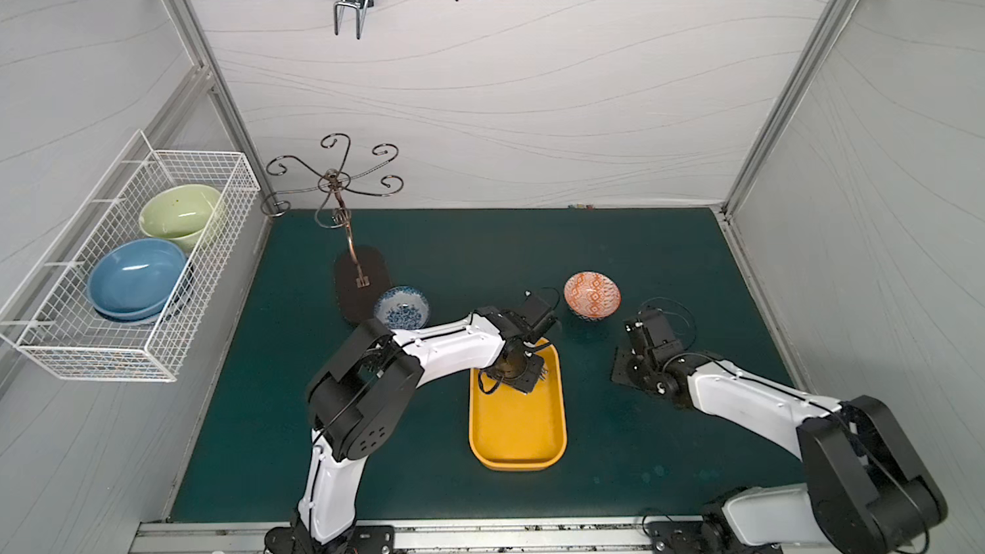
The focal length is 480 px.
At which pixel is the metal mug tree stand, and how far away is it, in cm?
(336, 183), 83.9 cm
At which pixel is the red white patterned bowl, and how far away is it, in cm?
(592, 294), 105.9 cm
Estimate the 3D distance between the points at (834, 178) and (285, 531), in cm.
115.4
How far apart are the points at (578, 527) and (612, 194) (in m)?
0.766
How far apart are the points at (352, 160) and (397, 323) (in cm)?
35.1
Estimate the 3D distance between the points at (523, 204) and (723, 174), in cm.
50.7
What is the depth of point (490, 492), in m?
0.830
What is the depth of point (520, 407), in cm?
90.3
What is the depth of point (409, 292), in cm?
101.3
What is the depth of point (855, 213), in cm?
86.9
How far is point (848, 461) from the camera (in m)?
0.445
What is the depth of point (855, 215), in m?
0.864
